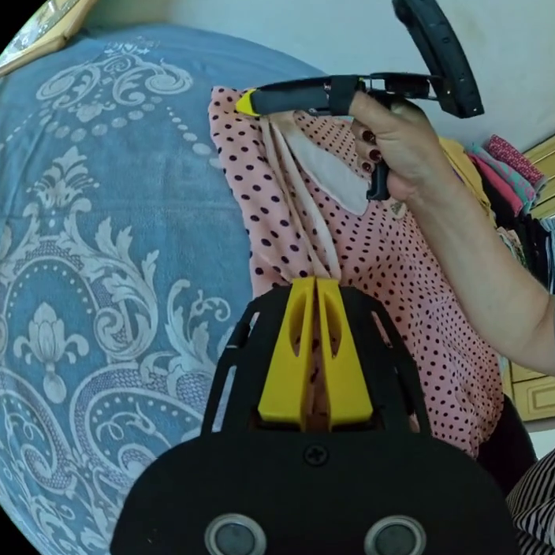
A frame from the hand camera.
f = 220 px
(1) Which one's further back, pixel (x=125, y=206) or pixel (x=300, y=117)?
[a] pixel (x=300, y=117) [b] pixel (x=125, y=206)
Solution: [a] pixel (x=300, y=117)
(2) Give the depth of pixel (x=183, y=160) relative to the camera.
[a] 60 millimeters [b] 224 millimeters [c] 115 millimeters
Solution: [b] 224 millimeters
(3) What is the depth separation between pixel (x=255, y=481) and pixel (x=297, y=228), the farther of the two?
[a] 191 millimeters [b] 508 millimeters [c] 827 millimeters [d] 311 millimeters
Solution: [a] 191 millimeters
(4) Taking depth into account, what's the distance between pixel (x=183, y=160) and pixel (x=300, y=117)?
[a] 428 millimeters [b] 689 millimeters [c] 1107 millimeters [d] 266 millimeters
Solution: [d] 266 millimeters
(5) Estimate the distance between the camera and pixel (x=266, y=381).
[a] 70 millimeters [b] 109 millimeters [c] 44 millimeters
Solution: [a] 70 millimeters
(6) So how far is pixel (x=184, y=262) from pixel (x=266, y=381)?
[a] 307 millimeters [b] 151 millimeters
Solution: [b] 151 millimeters
(7) Is pixel (x=184, y=262) out past 90 millimeters from the camera?
[a] Yes [b] No
Solution: [a] Yes
